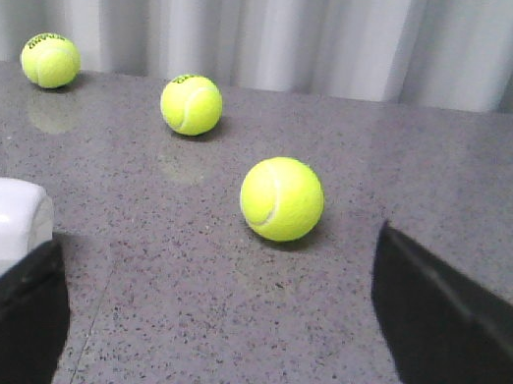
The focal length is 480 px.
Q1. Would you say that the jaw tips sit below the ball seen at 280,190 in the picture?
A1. Yes

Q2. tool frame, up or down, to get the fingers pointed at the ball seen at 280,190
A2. Down

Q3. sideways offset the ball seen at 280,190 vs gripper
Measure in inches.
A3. Right 1.9 inches

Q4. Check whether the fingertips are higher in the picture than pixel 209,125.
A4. No

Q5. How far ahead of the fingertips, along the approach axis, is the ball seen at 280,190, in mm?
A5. 234 millimetres

